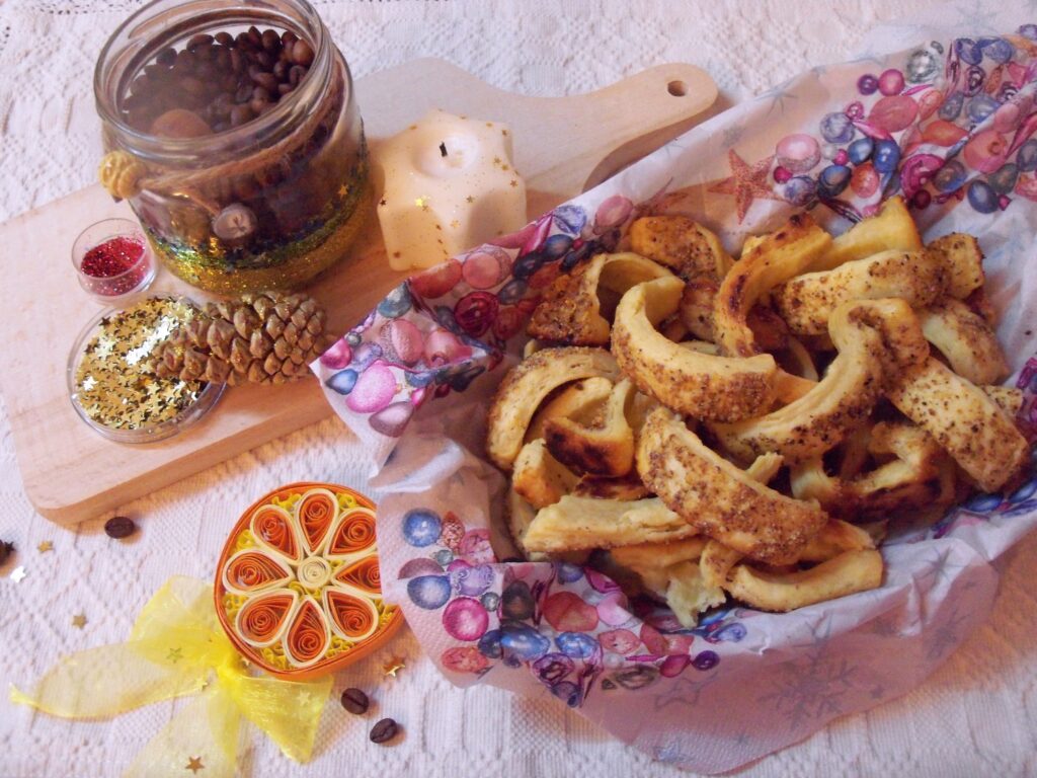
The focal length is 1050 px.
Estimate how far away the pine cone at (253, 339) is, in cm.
38.8
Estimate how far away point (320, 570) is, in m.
0.37
